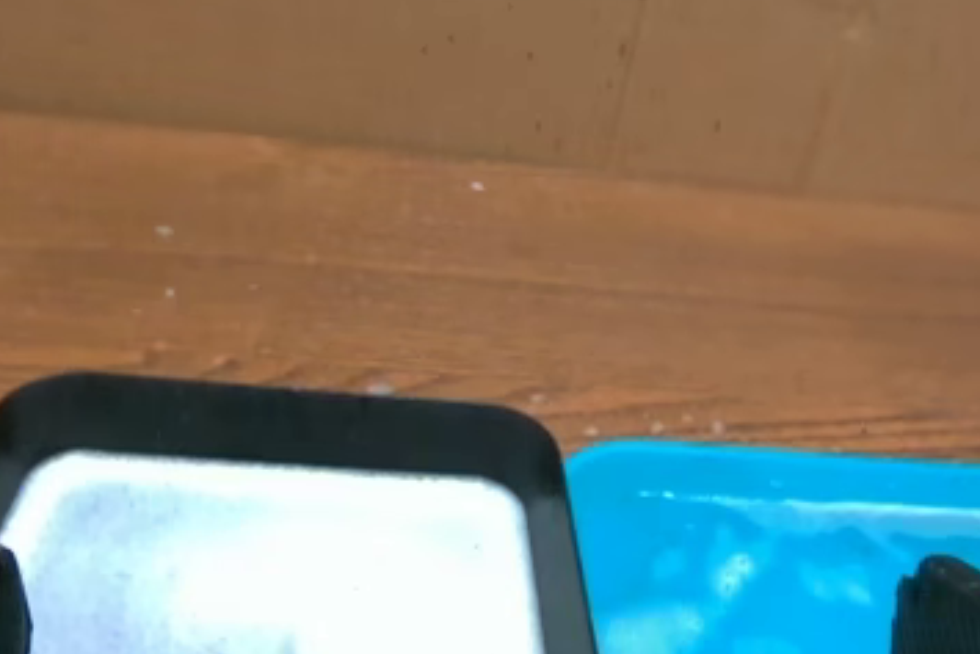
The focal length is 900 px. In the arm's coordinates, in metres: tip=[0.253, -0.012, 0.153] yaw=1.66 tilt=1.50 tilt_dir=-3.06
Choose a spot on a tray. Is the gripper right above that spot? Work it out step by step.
Tray: pixel (752, 547)
Going straight down, the gripper lands: below the picture
Offset right in the picture ≈ 0.132 m
Offset up in the picture ≈ 0.170 m
Picture right, in the arm's axes = (cos(yaw), sin(yaw)) = (cos(1.66), sin(1.66)) = (-0.089, 0.996)
Picture up, in the arm's axes = (-sin(yaw), cos(yaw)) = (-0.996, -0.089)
Move = offset right · picture right + offset up · picture up = 0.132 · (-0.089, 0.996) + 0.170 · (-0.996, -0.089) = (-0.181, 0.116) m
Goal = tip + move = (0.253, -0.012) + (-0.181, 0.116) = (0.072, 0.104) m
Distance to move = √((-0.181)² + 0.116²) = 0.215 m
Lined up (within 0.02 m)? 0.215 ≥ 0.02, so no
